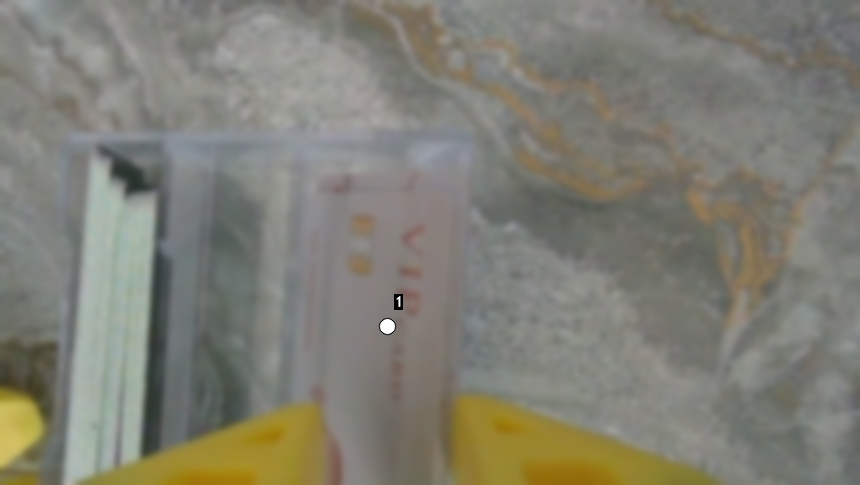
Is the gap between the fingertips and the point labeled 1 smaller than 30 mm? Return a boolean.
True
